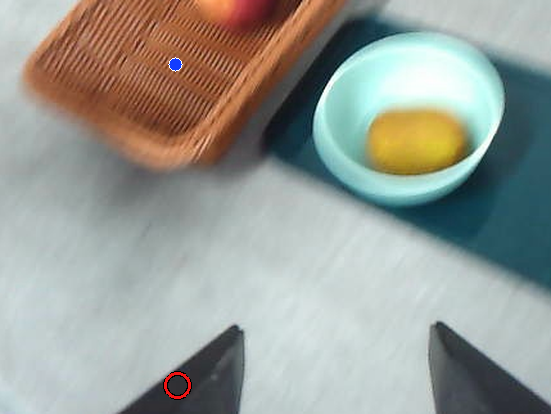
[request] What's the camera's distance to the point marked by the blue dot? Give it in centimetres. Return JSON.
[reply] {"answer_cm": 52.3}
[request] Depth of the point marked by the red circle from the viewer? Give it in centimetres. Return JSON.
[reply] {"answer_cm": 9.7}
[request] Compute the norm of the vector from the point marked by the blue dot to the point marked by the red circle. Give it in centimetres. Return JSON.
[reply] {"answer_cm": 45.9}
